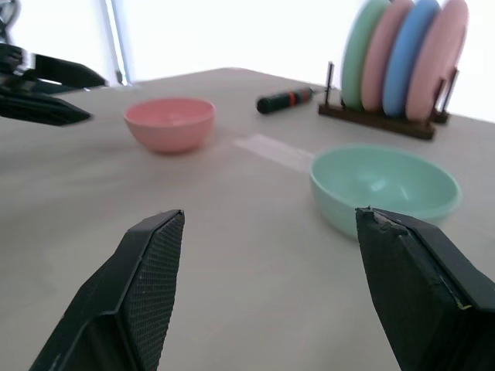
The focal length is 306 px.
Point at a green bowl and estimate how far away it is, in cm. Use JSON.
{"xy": [383, 185], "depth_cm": 32.7}
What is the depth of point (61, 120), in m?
0.334
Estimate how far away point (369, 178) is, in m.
0.331
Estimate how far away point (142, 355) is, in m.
0.064
